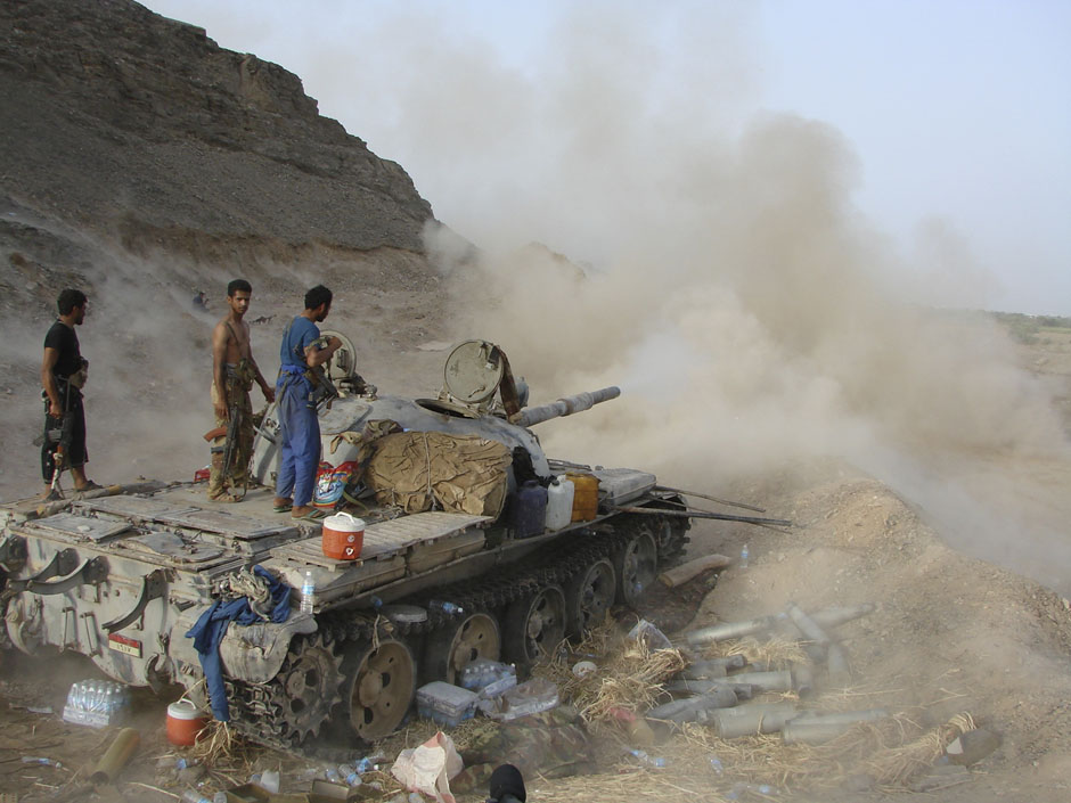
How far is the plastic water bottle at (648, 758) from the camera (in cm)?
577.3
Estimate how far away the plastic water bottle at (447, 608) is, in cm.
618.4
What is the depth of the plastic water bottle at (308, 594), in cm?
501.2
